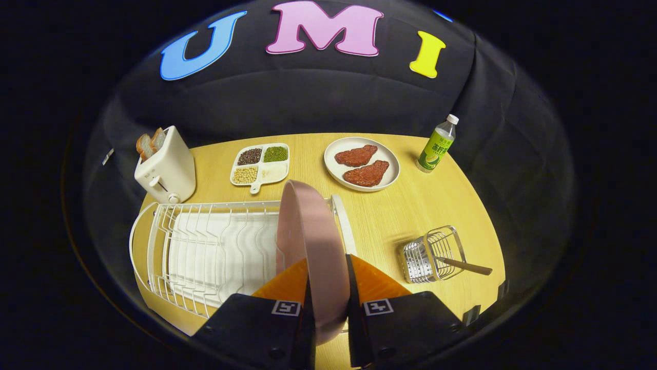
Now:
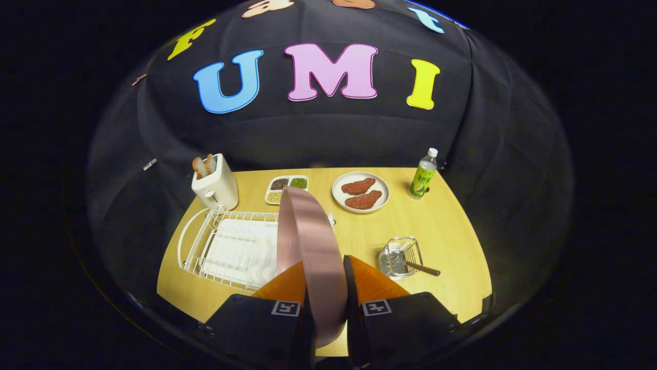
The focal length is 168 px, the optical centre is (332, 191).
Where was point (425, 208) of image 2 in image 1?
[439, 185]
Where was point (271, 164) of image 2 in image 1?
[239, 132]
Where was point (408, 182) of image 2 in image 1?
[414, 152]
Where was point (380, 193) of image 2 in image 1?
[386, 164]
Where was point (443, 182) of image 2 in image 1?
[448, 154]
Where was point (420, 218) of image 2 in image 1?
[435, 197]
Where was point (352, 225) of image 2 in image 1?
[357, 207]
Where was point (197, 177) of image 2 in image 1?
[141, 160]
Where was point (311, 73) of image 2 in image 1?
[300, 25]
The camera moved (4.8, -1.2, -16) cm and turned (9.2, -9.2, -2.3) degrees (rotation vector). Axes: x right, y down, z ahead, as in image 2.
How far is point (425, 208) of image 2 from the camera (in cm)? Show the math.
Same point in image 1: (439, 185)
Lens distortion: too large to triangulate
Depth by eye: about 52.9 cm
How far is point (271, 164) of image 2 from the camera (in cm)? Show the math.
Same point in image 1: (239, 132)
Lens distortion: too large to triangulate
Depth by eye: about 72.9 cm
